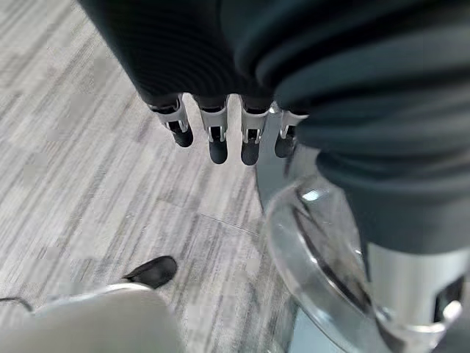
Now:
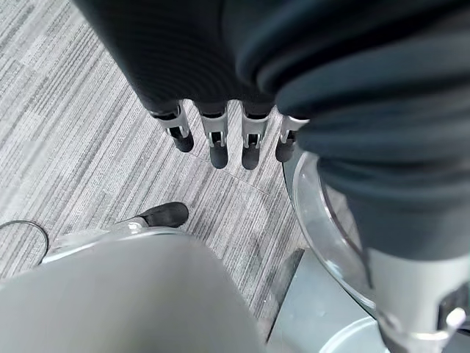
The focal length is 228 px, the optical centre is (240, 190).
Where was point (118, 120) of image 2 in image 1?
[102, 184]
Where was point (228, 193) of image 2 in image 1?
[217, 239]
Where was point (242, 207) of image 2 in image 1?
[233, 252]
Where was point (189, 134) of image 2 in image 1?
moved
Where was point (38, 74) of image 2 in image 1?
[23, 151]
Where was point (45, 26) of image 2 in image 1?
[30, 107]
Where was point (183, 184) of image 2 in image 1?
[170, 236]
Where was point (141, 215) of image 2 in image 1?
[127, 276]
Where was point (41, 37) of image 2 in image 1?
[26, 117]
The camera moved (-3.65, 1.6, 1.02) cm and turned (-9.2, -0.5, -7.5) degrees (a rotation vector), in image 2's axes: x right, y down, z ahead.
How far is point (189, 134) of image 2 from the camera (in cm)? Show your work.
In image 1: it moved, so can't triangulate
Estimated depth ≈ 17.2 cm
